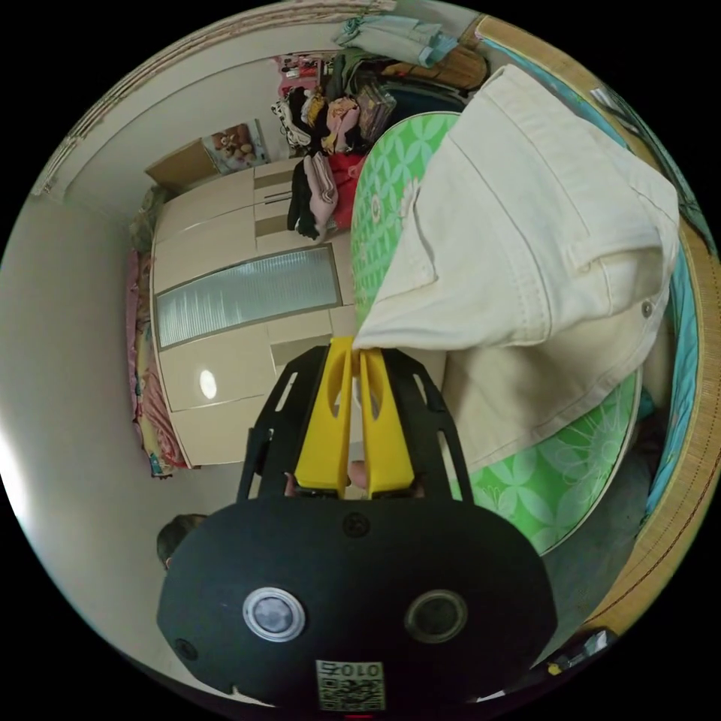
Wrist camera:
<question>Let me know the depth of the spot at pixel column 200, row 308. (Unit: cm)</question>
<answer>The spot at pixel column 200, row 308 sits 148 centimetres from the camera.</answer>
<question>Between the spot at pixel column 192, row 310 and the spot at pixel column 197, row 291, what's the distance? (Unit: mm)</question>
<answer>The distance of the spot at pixel column 192, row 310 from the spot at pixel column 197, row 291 is about 179 millimetres.</answer>
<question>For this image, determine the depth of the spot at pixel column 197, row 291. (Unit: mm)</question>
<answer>From the lens, the spot at pixel column 197, row 291 is about 1463 millimetres away.</answer>
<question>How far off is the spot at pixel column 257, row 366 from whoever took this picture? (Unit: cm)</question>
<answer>Along the camera's viewing axis, the spot at pixel column 257, row 366 is 158 centimetres out.</answer>
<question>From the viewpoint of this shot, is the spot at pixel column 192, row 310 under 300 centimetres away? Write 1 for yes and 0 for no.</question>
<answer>1</answer>
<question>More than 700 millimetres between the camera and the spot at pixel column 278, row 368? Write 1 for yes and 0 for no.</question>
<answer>1</answer>
